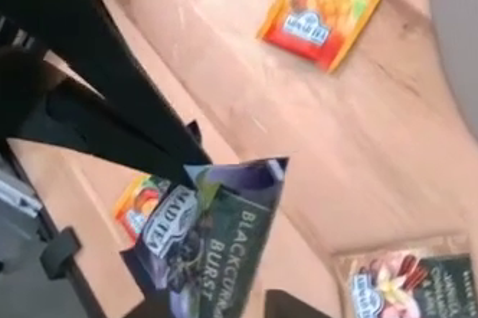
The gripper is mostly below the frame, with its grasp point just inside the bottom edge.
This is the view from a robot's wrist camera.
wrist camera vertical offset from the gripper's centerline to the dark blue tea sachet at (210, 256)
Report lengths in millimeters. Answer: up 5mm
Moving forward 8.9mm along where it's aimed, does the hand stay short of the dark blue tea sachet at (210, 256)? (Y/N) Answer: Y
